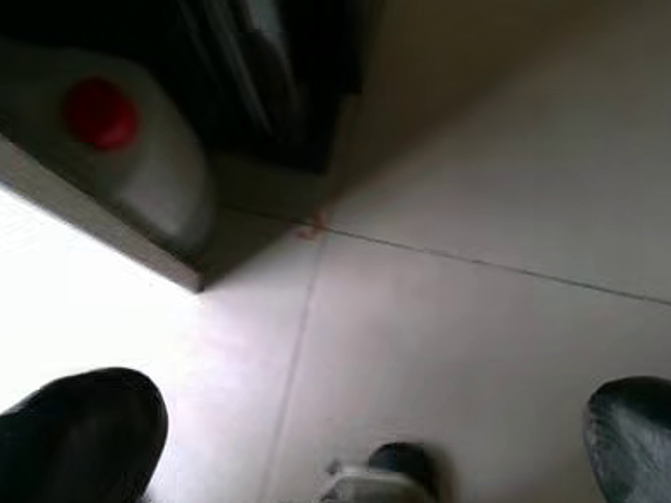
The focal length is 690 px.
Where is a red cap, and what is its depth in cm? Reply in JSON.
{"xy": [98, 112], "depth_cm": 43.6}
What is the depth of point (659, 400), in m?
0.09
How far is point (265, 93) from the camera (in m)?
0.52
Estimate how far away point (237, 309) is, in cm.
66.2
